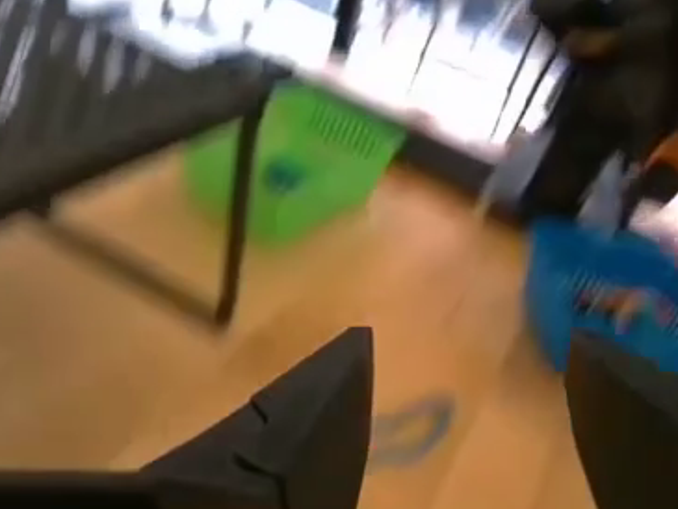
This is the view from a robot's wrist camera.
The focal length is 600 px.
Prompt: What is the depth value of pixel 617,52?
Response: 26.3 centimeters

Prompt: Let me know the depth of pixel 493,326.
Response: 42.6 centimeters

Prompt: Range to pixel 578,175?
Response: 49.8 centimeters

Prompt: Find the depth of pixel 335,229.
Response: 48.2 centimeters

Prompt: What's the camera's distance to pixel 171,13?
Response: 304.9 centimeters

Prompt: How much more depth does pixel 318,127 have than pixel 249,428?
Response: 47.5 centimeters

